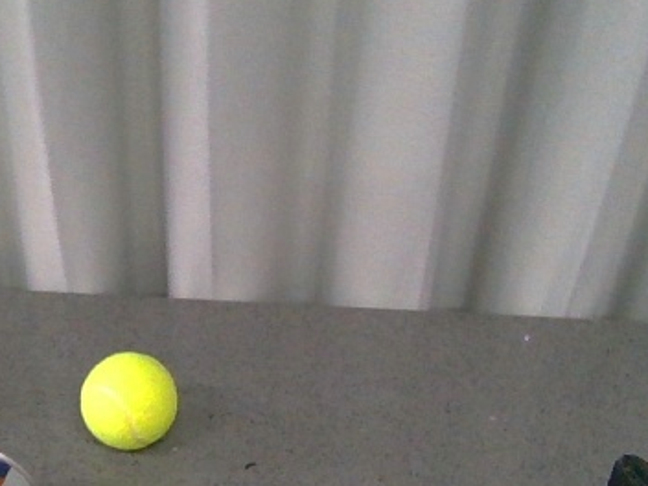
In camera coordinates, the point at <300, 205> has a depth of 28.4in.
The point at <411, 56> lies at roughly 24.4in from the camera.
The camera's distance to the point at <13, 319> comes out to 25.8in.
